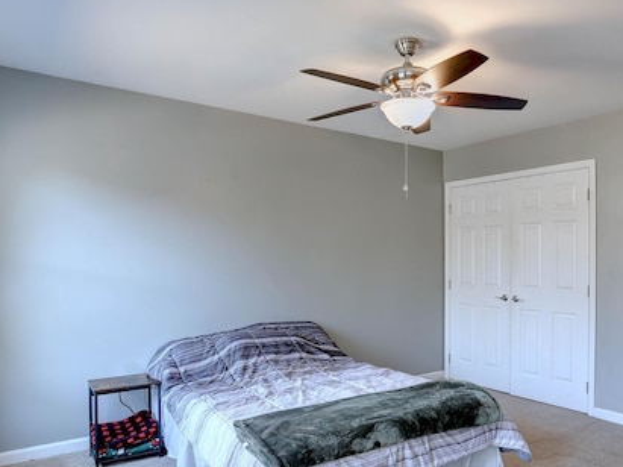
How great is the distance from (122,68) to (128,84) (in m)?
0.28

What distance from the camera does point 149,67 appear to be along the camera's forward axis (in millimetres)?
3249

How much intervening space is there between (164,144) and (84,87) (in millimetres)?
588

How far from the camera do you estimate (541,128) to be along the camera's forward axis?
4.28m

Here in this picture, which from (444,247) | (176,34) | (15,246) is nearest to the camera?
(176,34)

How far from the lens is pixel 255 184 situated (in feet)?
13.6

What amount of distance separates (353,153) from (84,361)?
2721 millimetres

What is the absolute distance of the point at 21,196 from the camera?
11.0 ft

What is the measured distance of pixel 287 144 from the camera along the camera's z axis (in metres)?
4.31

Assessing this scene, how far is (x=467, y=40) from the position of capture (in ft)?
8.67

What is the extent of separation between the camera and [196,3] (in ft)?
8.04

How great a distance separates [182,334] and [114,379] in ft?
1.81

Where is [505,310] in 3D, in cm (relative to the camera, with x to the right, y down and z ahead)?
(181, 71, 456)

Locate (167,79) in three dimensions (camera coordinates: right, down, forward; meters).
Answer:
(-0.90, -0.97, 3.45)

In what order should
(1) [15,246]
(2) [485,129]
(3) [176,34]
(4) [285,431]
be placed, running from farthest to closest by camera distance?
(2) [485,129] > (1) [15,246] > (3) [176,34] > (4) [285,431]

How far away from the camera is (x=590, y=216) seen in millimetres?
3930

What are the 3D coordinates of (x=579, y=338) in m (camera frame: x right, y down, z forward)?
(2.21, 0.86, 3.95)

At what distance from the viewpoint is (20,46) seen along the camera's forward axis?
3030 millimetres

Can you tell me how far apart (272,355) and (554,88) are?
2623mm

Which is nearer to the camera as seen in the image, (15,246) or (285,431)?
(285,431)

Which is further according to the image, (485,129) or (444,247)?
(444,247)

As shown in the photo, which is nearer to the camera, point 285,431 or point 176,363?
point 285,431

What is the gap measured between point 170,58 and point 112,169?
93cm
